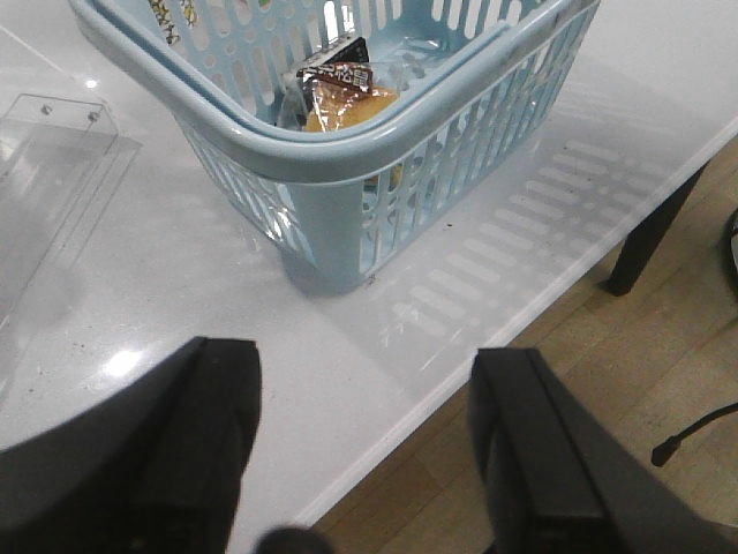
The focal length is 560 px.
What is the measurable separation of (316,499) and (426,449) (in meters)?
0.761

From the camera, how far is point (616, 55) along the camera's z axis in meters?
0.531

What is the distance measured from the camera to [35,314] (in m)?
0.406

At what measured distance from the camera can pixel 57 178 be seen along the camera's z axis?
0.474 meters

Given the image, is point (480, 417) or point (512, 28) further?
point (512, 28)

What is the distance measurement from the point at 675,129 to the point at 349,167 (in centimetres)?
35.5

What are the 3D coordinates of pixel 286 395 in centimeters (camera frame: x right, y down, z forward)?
(-5.4, 9.4, 36.9)

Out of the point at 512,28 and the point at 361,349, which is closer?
the point at 512,28

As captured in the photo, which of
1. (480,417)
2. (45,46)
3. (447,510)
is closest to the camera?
(480,417)

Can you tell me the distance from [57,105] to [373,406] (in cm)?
40.1

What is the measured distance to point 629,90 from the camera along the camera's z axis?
0.506 metres

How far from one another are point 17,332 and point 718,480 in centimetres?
113.8

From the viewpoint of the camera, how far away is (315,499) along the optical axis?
0.336m

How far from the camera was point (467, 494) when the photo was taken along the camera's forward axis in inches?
39.74

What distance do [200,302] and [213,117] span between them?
188 mm

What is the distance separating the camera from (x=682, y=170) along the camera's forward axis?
45.7 centimetres

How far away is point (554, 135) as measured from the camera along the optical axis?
1.581ft

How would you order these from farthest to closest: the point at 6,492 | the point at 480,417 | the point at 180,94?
the point at 180,94 → the point at 480,417 → the point at 6,492

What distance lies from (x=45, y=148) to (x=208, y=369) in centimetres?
47.5

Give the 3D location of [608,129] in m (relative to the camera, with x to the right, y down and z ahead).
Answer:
(0.202, -0.103, 0.483)

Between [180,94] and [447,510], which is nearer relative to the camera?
[180,94]

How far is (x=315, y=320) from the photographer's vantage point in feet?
1.302

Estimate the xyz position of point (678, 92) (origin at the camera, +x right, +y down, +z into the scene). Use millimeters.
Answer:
(272, -140, 503)
